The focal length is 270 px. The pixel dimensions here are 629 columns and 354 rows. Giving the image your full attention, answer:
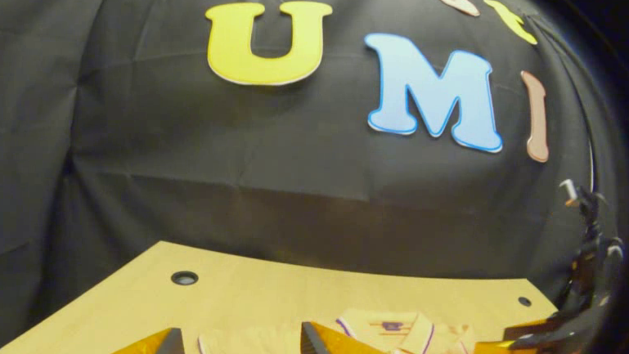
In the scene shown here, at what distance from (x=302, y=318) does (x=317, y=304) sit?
62 millimetres

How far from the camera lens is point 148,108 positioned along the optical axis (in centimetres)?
65.1

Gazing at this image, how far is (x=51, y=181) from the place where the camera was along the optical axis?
541mm

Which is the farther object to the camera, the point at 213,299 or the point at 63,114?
the point at 63,114

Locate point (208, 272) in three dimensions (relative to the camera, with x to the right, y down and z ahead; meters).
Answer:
(-0.228, 0.240, 0.505)

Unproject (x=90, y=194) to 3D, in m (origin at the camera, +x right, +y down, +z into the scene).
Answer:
(-0.752, 0.041, 0.650)

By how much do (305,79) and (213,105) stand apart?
0.862 feet

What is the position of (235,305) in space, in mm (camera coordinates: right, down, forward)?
(-131, 264, 404)

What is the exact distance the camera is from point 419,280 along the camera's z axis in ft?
2.021

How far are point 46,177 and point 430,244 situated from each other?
1.219 metres

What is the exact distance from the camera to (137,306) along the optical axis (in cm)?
31.9

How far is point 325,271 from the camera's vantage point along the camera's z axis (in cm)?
61.0

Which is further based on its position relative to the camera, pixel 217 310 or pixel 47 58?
pixel 47 58

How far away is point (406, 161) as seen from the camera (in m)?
0.645

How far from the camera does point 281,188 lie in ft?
2.152

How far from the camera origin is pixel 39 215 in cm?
47.3

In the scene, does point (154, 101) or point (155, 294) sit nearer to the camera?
point (155, 294)

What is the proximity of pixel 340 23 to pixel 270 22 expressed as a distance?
209 mm

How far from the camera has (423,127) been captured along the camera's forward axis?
2.119 ft

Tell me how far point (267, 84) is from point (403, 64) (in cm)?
38.9

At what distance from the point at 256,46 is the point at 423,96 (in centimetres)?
48.6
